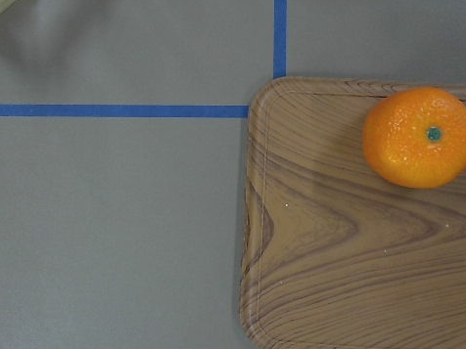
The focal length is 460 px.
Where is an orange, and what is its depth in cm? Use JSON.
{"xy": [419, 139], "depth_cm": 29.4}
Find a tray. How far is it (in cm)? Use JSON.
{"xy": [364, 268], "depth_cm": 34.3}
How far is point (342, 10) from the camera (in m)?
0.36
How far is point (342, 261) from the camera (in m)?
0.34
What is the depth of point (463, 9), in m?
0.36
